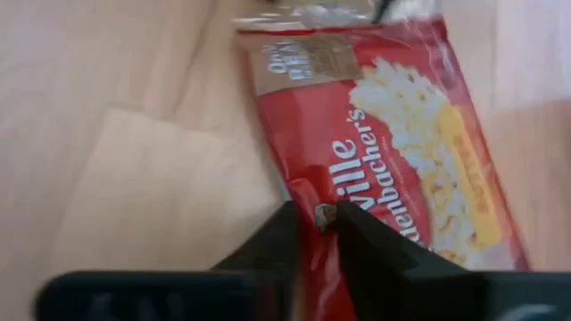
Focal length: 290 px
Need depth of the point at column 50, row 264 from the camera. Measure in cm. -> 8 centimeters.
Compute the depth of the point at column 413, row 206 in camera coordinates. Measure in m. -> 0.12 meters.
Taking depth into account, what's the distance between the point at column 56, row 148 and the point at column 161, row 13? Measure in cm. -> 6 centimeters.
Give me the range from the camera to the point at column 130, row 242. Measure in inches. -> 3 inches.
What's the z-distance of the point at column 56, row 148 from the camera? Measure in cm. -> 8 centimeters.
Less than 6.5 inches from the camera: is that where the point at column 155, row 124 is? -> Yes.
